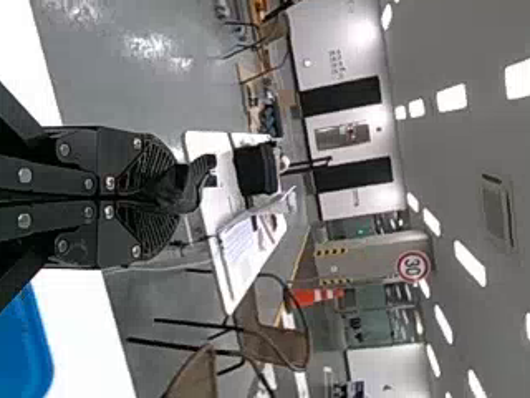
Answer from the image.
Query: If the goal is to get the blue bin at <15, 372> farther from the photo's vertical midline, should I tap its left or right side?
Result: right
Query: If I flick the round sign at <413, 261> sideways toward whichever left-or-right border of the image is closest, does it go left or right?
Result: right
